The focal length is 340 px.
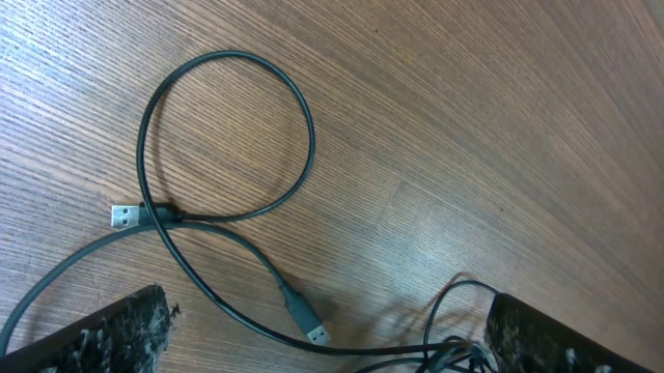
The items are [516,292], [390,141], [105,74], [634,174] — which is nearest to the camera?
[105,74]

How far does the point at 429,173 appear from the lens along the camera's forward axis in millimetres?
260

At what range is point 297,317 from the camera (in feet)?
0.754

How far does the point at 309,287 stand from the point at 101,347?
173mm

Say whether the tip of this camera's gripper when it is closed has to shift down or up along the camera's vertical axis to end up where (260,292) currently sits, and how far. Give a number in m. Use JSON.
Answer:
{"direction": "down", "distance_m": 0.035}

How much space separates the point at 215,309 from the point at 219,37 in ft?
0.530

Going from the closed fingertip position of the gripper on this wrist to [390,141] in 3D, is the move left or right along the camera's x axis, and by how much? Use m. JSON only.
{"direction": "right", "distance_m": 0.042}

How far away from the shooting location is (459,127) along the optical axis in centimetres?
26.4

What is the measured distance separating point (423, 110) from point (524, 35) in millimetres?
117

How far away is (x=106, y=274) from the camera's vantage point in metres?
0.182

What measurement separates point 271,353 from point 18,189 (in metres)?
0.174

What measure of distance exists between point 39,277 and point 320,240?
0.154 meters

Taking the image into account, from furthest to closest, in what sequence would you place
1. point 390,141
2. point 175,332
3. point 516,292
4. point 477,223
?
1. point 516,292
2. point 477,223
3. point 390,141
4. point 175,332

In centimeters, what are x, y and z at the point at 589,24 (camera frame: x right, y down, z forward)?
(23.5, -15.0, 30.4)

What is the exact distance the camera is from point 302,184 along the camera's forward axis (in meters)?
0.219

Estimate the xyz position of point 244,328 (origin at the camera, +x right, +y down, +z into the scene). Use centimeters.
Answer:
(-5.8, 9.3, 22.1)

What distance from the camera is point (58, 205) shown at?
0.168m

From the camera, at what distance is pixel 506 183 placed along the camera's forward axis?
0.974 ft

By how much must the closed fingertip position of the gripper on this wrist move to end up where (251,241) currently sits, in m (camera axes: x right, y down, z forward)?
(-0.050, 0.000, 0.117)

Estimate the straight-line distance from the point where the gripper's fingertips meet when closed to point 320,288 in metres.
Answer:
0.148

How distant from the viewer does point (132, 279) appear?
0.188 meters

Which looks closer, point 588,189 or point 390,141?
point 390,141

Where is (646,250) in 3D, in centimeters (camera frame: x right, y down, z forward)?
(39.8, 7.9, 42.2)

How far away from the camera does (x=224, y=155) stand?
0.197 meters

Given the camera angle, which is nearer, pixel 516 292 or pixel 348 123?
pixel 348 123

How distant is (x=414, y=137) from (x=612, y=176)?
0.887 ft
